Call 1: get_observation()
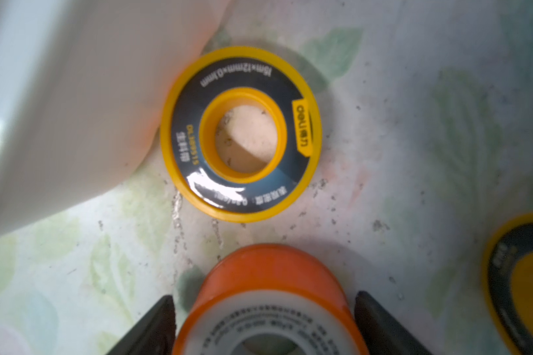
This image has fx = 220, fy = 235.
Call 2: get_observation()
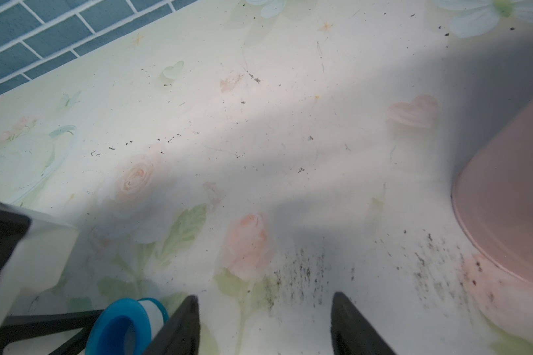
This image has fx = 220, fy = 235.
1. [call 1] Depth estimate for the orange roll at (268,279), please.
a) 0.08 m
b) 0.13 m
a) 0.08 m
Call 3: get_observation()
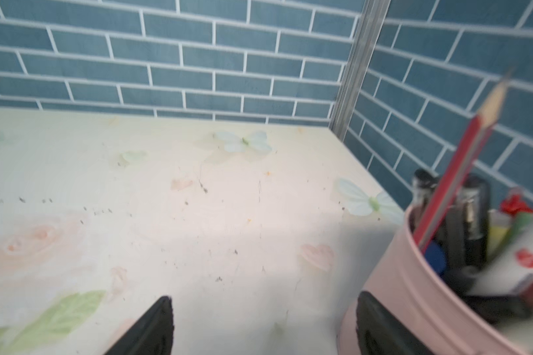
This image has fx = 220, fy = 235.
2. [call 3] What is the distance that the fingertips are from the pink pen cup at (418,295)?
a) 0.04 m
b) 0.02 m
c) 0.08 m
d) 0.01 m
c) 0.08 m
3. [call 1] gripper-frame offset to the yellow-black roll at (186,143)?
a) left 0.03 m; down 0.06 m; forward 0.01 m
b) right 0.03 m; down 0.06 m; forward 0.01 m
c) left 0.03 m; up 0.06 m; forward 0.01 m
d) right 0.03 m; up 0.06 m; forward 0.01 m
c) left 0.03 m; up 0.06 m; forward 0.01 m
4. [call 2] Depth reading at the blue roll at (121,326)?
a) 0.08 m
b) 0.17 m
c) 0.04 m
b) 0.17 m
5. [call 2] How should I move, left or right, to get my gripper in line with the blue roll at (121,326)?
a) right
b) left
b) left
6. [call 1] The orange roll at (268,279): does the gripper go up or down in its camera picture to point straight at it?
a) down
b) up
b) up
